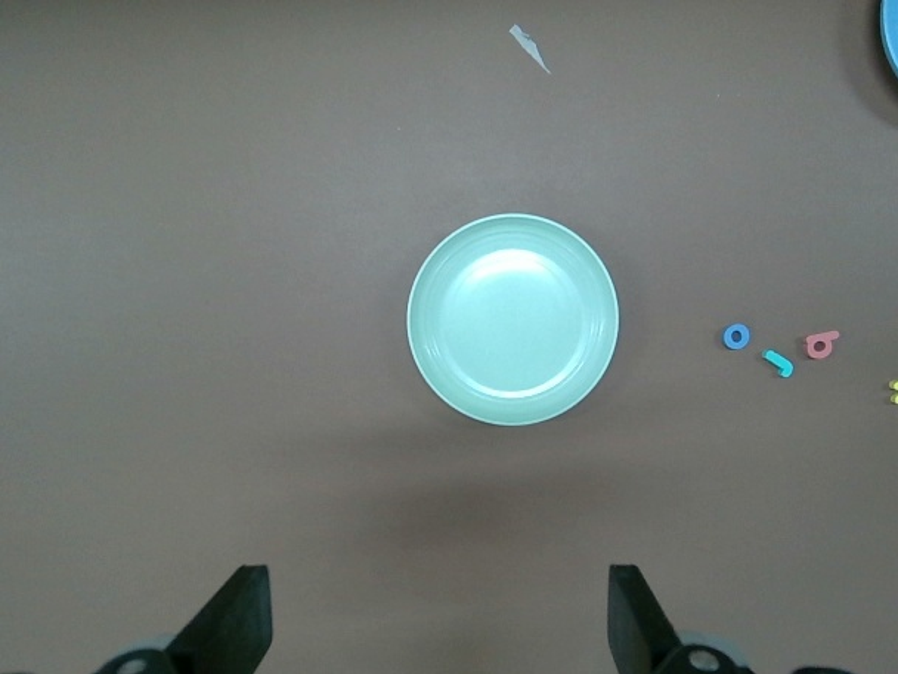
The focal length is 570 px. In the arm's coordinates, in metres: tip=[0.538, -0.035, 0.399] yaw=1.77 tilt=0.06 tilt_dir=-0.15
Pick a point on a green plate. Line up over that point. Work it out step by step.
Green plate: at (513, 318)
Where the gripper would land: (475, 364)
Gap right in the picture ≈ 0.036 m
Gap up in the picture ≈ 0.044 m
Picture right, in the arm's axes = (cos(yaw), sin(yaw)) = (cos(1.77), sin(1.77)) = (-0.198, 0.980)
Picture up, in the arm's axes = (-sin(yaw), cos(yaw)) = (-0.980, -0.198)
Move = gap right × picture right + gap up × picture up = 0.036 × (-0.198, 0.980) + 0.044 × (-0.980, -0.198) = (-0.050, 0.027) m
Goal = tip + move = (0.538, -0.035) + (-0.050, 0.027) = (0.488, -0.008) m
Distance to move = √((-0.050)² + 0.027²) = 0.057 m
Lined up before moving (within 0.02 m)? 0.057 ≥ 0.02, so no
